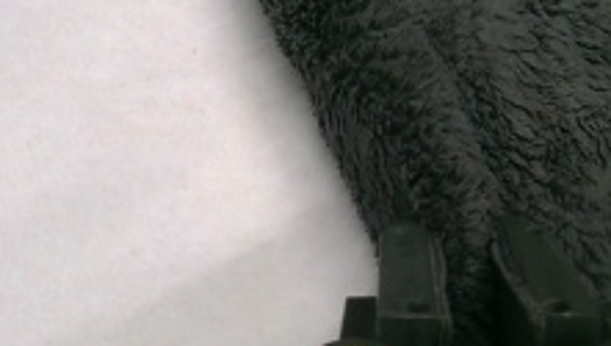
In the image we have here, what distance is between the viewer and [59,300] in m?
0.106

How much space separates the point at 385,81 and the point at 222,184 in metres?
0.037

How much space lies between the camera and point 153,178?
0.118 m

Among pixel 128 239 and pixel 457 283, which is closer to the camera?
pixel 457 283

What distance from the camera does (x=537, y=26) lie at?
128mm

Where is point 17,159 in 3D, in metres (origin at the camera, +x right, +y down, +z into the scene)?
(-0.050, -0.002, 0.116)

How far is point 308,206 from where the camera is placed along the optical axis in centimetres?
11.8

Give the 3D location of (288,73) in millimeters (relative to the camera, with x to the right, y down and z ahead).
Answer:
(-3, -20, 125)

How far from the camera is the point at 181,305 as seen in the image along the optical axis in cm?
10.7

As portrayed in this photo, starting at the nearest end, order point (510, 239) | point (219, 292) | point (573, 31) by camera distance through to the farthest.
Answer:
point (510, 239), point (219, 292), point (573, 31)

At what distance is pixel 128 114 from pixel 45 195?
21 millimetres

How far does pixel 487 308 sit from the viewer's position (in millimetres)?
87

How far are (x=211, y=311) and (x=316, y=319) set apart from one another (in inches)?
0.73

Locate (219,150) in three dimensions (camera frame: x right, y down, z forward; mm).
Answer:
(-16, -4, 122)

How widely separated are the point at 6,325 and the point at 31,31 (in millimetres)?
58

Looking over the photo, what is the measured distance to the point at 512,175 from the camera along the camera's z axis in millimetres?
105

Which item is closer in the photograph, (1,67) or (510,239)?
(510,239)

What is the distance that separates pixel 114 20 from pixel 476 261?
0.088 metres

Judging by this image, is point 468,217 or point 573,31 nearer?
point 468,217

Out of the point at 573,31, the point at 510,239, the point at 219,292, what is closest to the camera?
the point at 510,239

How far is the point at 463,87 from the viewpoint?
0.111 m

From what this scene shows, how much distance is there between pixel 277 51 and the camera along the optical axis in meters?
0.129

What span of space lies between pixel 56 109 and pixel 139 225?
2.8 centimetres
